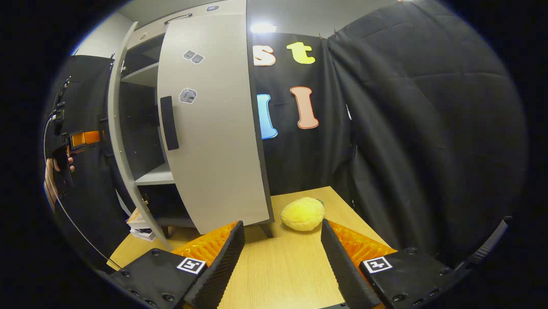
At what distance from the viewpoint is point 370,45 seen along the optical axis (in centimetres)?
63.4

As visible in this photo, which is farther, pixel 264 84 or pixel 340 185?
pixel 340 185

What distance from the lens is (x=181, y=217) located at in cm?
65.0

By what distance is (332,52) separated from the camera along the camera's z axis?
0.991 metres

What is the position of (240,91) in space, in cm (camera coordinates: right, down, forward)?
(-8.9, -18.7, 39.5)

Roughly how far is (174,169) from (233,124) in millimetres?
217

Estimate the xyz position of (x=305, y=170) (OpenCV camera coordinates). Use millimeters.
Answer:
(207, 120, 1066)

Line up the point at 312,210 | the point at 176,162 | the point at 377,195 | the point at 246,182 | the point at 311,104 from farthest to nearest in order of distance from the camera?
the point at 311,104, the point at 377,195, the point at 312,210, the point at 246,182, the point at 176,162

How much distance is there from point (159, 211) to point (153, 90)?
68.8 centimetres

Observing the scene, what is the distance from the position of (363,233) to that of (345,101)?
0.950 metres

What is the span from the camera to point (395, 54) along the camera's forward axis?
1.638 feet

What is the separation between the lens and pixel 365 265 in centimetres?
5.8

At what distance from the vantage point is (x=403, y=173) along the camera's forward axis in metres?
0.627

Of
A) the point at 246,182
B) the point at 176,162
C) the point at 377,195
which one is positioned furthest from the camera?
the point at 377,195

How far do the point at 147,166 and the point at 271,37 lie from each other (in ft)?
4.110

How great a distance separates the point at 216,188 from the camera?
1.478ft

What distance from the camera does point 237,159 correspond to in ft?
1.469

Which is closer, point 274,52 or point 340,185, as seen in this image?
point 274,52

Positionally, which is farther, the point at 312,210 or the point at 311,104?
the point at 311,104

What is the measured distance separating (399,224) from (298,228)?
1.895 ft

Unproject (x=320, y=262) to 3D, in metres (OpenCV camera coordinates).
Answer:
(0.165, 0.453, 0.464)

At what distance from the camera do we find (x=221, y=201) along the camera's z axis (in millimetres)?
470

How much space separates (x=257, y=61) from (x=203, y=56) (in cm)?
69.0
